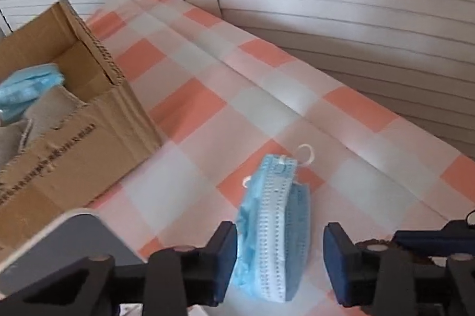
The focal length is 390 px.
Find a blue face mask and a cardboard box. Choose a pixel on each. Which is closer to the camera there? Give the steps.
Blue face mask: pixel (273, 216), depth ≈ 19.3 cm
Cardboard box: pixel (96, 154), depth ≈ 26.1 cm
Comparison: 19.3 < 26.1
Closer: blue face mask
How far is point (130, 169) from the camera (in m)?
0.29
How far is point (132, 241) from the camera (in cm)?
26.2
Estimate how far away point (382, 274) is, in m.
0.09
